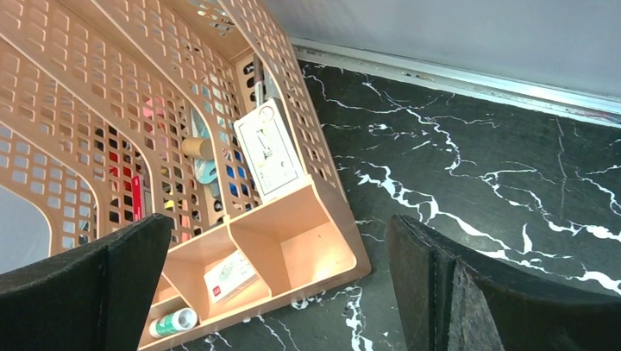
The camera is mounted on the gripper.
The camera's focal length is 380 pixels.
**Find the depth of the spot at pixel (x=227, y=107). (Unit: cm) No need to be exact. Leave out the unit.**
41

**Identify the one closer to the camera: the spot at pixel (x=286, y=273) or the spot at pixel (x=239, y=94).**
spot at pixel (x=286, y=273)

**How far is the spot at pixel (x=379, y=331) from me, looking through this camera in cm? No need to be exact. Leave out the unit.**
31

**Estimate the extra distance from the camera to the spot at pixel (x=218, y=236) compared with the spot at pixel (x=419, y=272). (Unit: cm) No need to be exact. Leave out the unit.**
21

